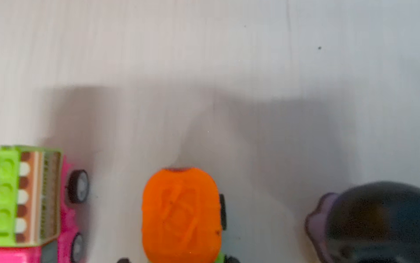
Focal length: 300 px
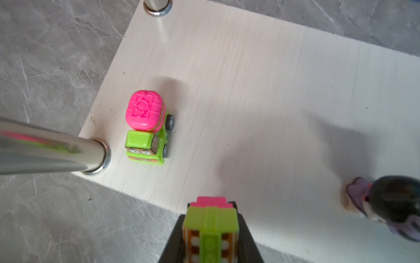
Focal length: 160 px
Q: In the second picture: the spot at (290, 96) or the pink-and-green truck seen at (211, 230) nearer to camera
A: the pink-and-green truck seen at (211, 230)
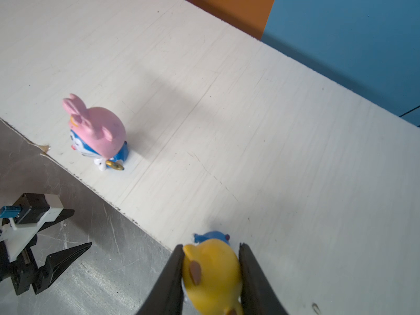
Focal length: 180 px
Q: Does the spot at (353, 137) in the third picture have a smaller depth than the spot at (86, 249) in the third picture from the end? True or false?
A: false
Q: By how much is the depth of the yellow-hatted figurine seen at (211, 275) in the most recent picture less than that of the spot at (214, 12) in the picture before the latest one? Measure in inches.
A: 3.9 inches
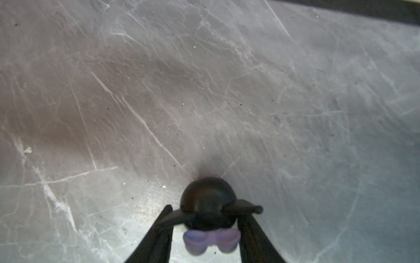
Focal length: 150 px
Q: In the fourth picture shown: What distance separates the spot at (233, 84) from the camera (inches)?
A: about 5.3 inches
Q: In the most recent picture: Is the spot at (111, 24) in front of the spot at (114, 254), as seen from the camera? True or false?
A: false
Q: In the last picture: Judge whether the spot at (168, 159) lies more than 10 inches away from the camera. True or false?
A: false
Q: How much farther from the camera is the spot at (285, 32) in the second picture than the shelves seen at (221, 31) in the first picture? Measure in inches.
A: 1.0 inches
